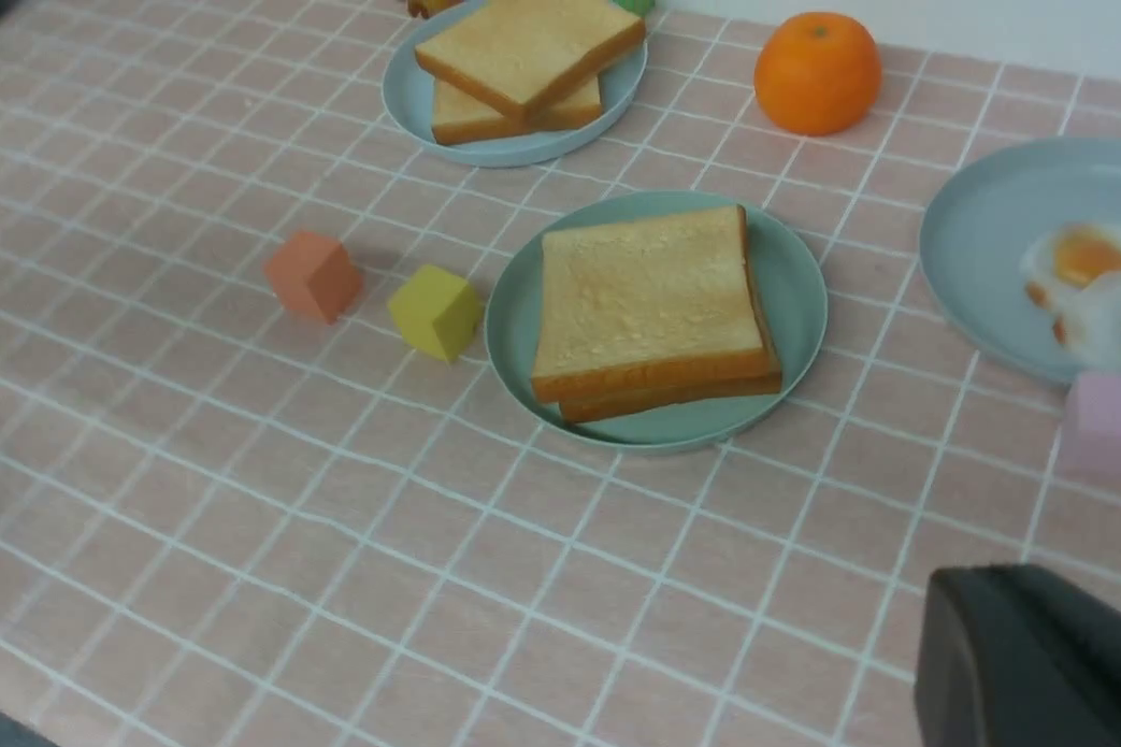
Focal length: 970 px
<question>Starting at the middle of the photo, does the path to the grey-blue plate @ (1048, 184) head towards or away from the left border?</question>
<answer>Away from</answer>
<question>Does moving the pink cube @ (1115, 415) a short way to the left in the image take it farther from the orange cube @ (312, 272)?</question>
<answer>No</answer>
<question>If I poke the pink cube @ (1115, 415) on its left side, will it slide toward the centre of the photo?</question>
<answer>No</answer>
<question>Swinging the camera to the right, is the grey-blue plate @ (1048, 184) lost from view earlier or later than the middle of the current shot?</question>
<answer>Later</answer>
